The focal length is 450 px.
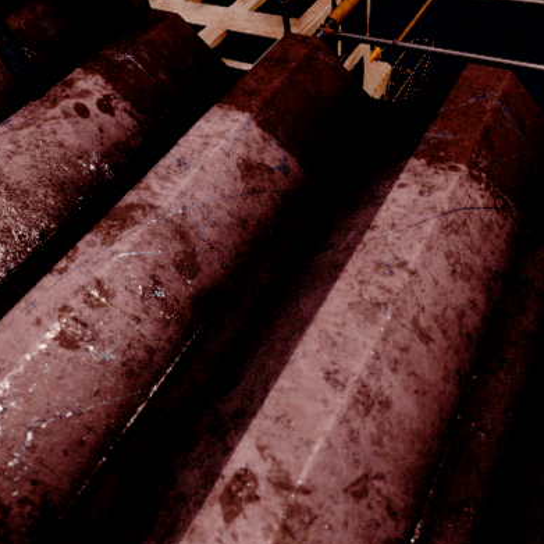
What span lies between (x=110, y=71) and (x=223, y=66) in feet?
1.20

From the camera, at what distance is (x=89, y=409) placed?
0.78 metres

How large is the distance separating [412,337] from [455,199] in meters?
0.30

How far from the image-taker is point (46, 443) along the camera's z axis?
0.74 meters

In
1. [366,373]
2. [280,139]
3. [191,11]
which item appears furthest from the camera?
[191,11]

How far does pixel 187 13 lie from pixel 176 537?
85.9 feet

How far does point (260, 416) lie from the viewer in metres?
0.64

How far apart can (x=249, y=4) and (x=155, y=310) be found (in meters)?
25.3

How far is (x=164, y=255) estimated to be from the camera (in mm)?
901

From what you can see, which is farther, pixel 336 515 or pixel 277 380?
pixel 277 380

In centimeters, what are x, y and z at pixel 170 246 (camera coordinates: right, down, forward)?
(-20, -5, 91)

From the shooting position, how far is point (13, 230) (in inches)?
42.7

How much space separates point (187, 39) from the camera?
1.43 meters

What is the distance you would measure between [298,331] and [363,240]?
211 mm

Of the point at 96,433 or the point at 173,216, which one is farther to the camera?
the point at 173,216

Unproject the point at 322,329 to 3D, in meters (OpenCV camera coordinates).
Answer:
(0.08, 0.09, 0.71)

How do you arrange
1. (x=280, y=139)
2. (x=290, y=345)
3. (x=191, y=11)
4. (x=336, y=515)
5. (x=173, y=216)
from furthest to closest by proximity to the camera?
(x=191, y=11)
(x=280, y=139)
(x=173, y=216)
(x=290, y=345)
(x=336, y=515)

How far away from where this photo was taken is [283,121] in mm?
1112

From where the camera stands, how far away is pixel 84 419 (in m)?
0.77

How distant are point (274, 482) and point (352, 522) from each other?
13 centimetres

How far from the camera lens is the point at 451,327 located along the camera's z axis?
2.52ft

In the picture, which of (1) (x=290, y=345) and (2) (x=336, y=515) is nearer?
(2) (x=336, y=515)

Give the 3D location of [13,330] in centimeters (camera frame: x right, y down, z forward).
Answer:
(-45, 10, 79)
